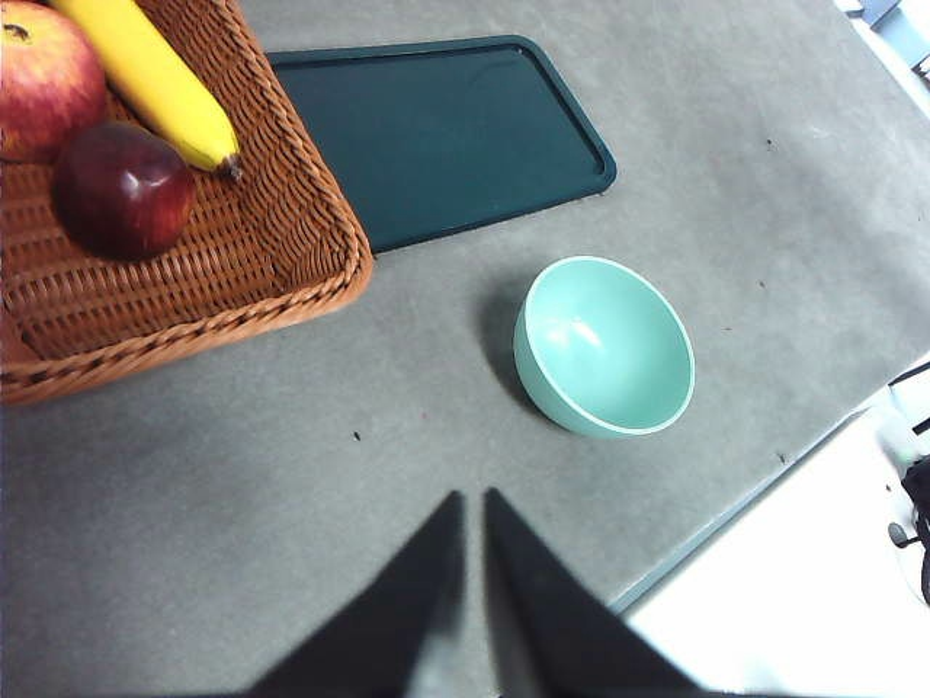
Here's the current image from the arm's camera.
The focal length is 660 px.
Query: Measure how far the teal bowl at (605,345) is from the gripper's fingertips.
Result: 35.1 cm
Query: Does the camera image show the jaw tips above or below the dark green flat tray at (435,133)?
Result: below
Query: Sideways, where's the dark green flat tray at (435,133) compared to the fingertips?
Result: 3.2 cm to the left
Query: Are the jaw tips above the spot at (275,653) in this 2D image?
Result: yes
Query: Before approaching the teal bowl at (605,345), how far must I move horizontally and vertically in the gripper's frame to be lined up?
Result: 8.9 cm to the right / 8.7 cm down
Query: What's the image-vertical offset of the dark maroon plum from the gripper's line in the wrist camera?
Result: 3.4 cm up
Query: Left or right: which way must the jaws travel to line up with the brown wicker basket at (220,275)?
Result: left
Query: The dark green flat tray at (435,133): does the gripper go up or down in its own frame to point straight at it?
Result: up
